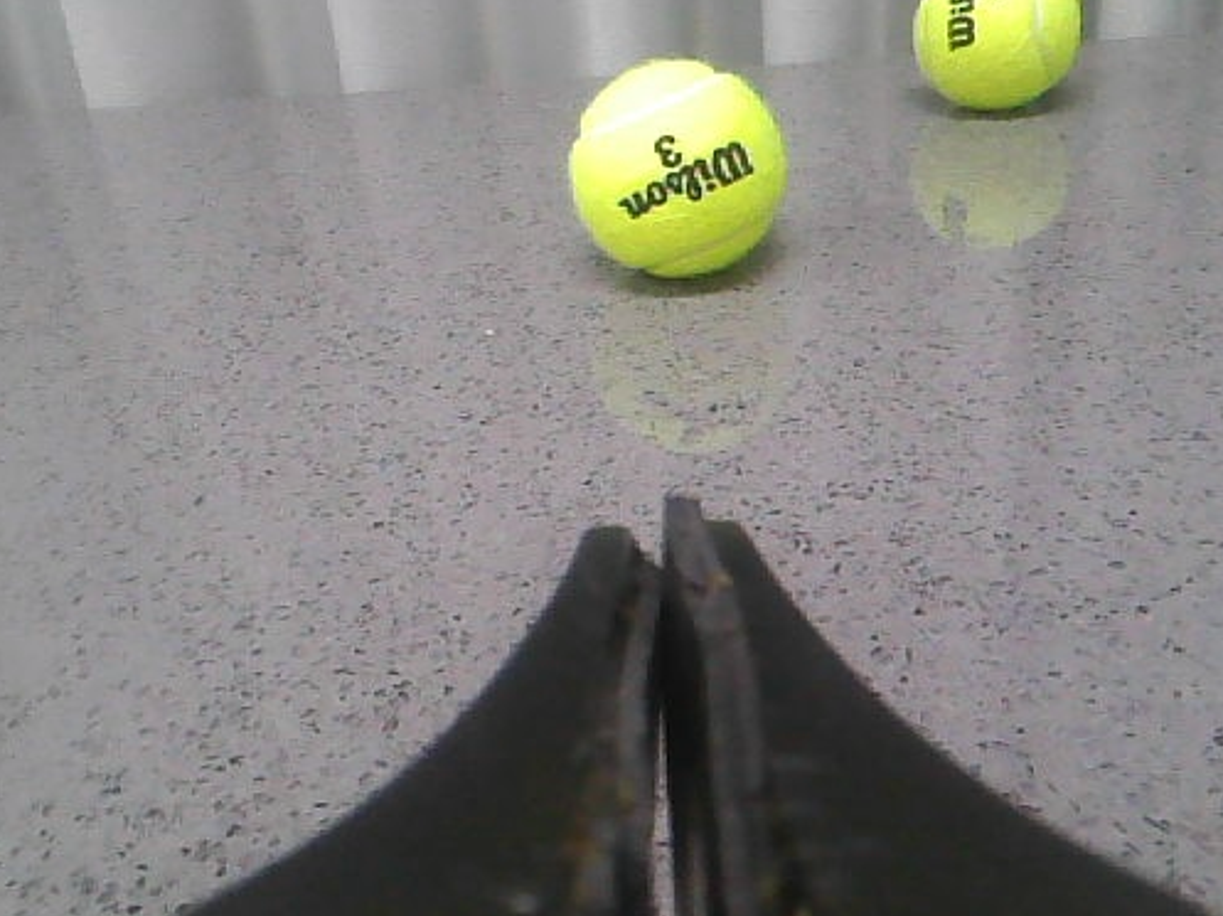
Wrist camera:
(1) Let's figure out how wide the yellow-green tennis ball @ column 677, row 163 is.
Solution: 6.6 cm.
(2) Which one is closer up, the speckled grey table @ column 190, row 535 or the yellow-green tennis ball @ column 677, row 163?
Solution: The speckled grey table.
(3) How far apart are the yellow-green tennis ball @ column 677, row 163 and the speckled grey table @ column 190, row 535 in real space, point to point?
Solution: 16.3 cm.
